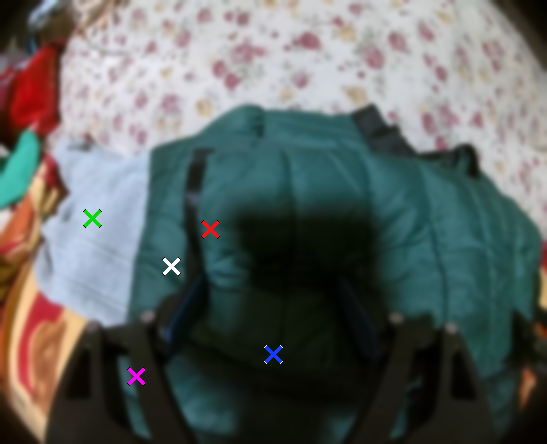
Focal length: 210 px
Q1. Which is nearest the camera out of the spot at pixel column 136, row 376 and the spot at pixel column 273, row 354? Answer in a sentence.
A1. Between the spot at pixel column 136, row 376 and the spot at pixel column 273, row 354, the lens is nearest to the spot at pixel column 136, row 376.

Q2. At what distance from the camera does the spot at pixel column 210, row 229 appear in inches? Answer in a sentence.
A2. Measured from the camera, the spot at pixel column 210, row 229 is 3.8 inches away.

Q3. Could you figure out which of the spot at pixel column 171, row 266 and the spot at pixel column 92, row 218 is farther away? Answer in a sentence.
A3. Between the spot at pixel column 92, row 218 and the spot at pixel column 171, row 266, the one that lies farther from the camera is the spot at pixel column 92, row 218.

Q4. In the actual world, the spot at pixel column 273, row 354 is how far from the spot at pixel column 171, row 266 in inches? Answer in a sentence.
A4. The real-world distance between the spot at pixel column 273, row 354 and the spot at pixel column 171, row 266 is approximately 3.0 inches.

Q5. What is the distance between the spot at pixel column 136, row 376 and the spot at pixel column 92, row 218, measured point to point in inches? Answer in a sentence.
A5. The spot at pixel column 136, row 376 and the spot at pixel column 92, row 218 are 7.8 inches apart.

